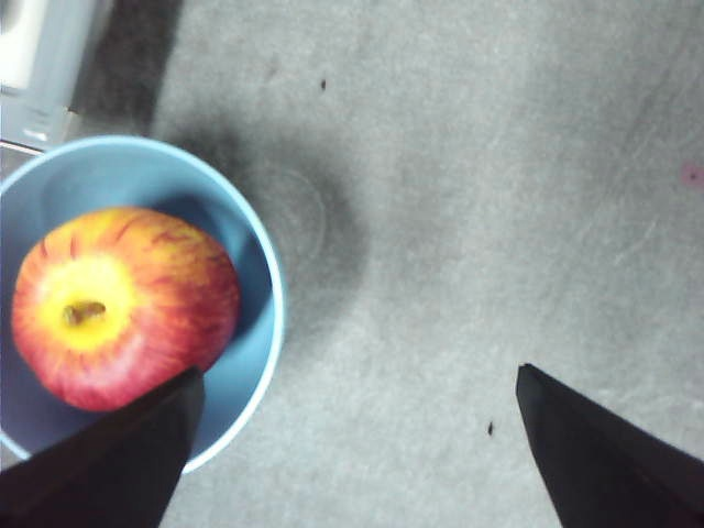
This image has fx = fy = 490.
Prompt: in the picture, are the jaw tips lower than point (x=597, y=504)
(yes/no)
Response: No.

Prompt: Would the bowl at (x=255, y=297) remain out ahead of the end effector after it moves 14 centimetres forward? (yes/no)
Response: No

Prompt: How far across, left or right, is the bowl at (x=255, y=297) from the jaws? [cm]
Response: That's 4.6 centimetres to the left.

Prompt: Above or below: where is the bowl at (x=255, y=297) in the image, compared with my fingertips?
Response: The bowl at (x=255, y=297) appears above the fingertips in the image.

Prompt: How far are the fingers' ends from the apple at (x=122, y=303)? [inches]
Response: Looks like 3.4 inches.

